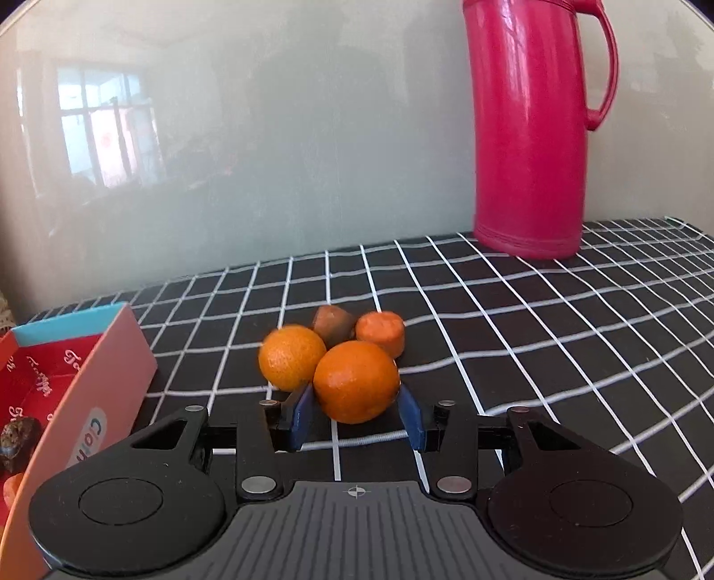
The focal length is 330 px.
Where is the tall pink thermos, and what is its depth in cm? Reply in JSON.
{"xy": [531, 130], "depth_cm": 25.2}
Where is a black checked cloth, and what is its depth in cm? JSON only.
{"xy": [536, 339], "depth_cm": 20.5}
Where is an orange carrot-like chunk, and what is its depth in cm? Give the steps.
Pixel: (382, 333)
Edge pixels: (359, 317), (405, 342)
Apparent size = √((405 − 359)² + (342 − 317)²) = 52 px
True size ≈ 3.2 cm
Depth = focal length × true size / apparent size = 330 × 3.2 / 52 = 20.3 cm
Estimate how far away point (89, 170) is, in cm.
30.8
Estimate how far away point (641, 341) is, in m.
0.18
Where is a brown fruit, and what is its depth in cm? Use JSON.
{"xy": [333, 325], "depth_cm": 20.1}
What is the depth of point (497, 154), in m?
0.29
